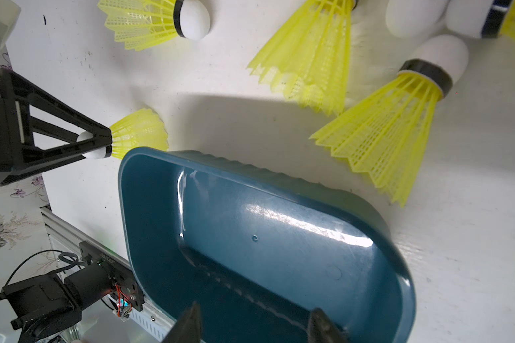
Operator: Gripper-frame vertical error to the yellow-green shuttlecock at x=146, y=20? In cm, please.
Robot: It's 12.5 centimeters up.
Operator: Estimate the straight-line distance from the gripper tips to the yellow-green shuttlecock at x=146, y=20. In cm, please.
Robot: The yellow-green shuttlecock at x=146, y=20 is 21.6 centimeters away.
